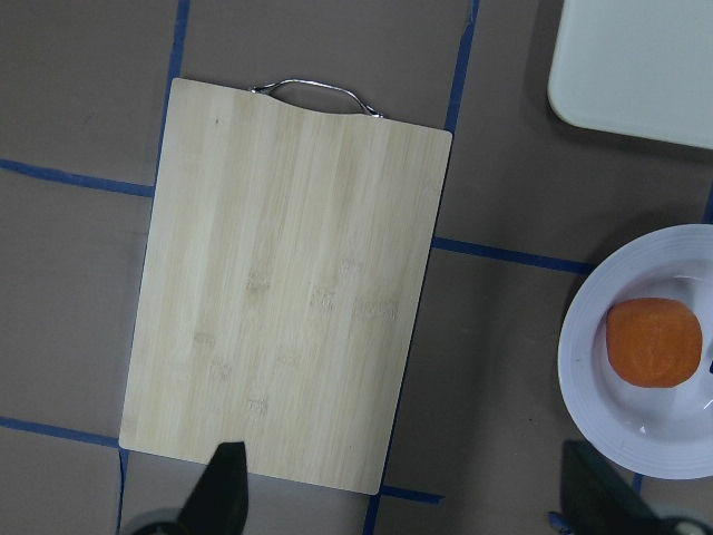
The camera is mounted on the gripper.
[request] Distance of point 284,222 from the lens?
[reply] 45.4cm
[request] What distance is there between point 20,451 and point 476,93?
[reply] 53.6cm
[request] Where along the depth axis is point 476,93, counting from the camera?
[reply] 44.5cm
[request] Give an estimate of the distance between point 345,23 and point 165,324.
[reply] 30.8cm
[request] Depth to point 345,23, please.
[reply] 43.9cm
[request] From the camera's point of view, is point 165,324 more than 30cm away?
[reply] yes
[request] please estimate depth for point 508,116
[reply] 44.7cm
